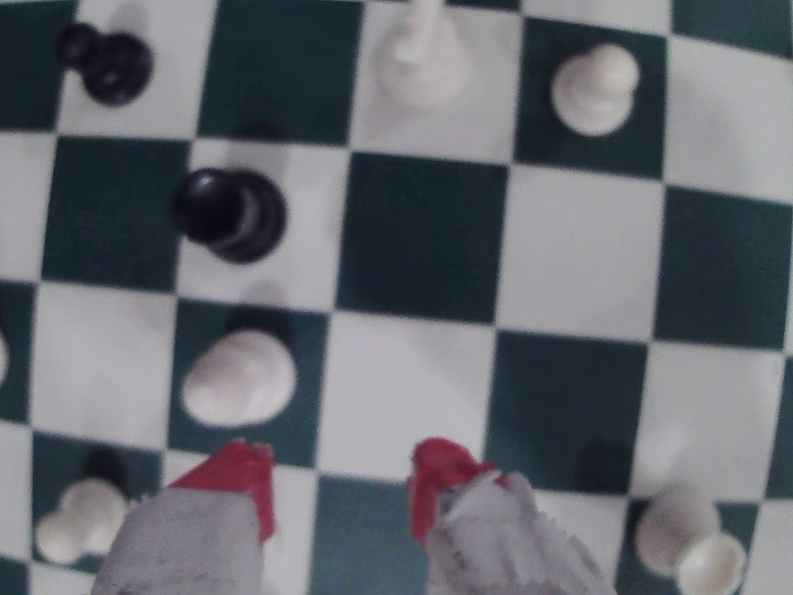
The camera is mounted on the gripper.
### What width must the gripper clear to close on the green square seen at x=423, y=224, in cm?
3.6 cm

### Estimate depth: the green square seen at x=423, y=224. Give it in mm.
Looks like 195 mm.

